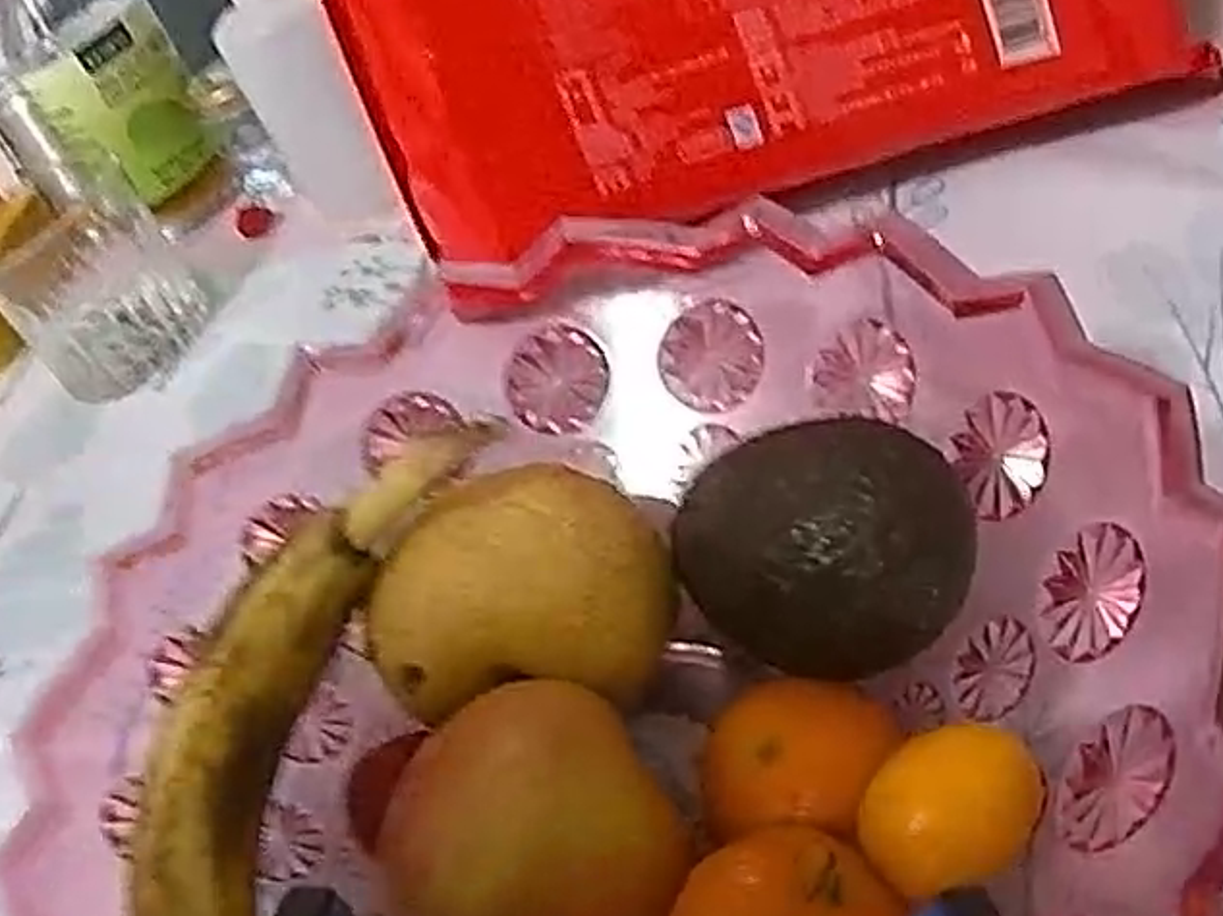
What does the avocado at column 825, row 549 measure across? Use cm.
Roughly 6.2 centimetres.
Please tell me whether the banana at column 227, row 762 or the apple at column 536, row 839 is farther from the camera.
The banana.
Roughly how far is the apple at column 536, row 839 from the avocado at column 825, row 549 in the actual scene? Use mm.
Roughly 81 millimetres.
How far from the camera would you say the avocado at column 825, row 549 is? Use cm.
Roughly 23.3 centimetres.
